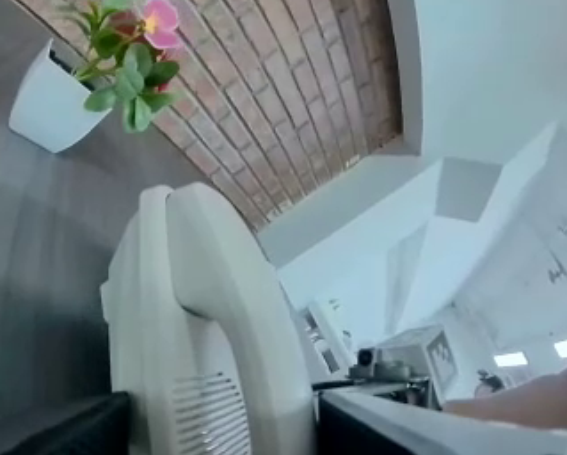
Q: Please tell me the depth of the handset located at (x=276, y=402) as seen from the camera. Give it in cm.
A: 8.5 cm.
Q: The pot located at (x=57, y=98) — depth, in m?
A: 0.144 m.
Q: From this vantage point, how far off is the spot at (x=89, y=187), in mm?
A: 206 mm.
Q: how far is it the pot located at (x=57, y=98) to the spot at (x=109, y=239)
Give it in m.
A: 0.119 m.
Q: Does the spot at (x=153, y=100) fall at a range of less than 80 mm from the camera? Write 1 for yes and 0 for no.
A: 0
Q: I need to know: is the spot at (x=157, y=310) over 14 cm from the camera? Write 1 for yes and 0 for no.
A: 0
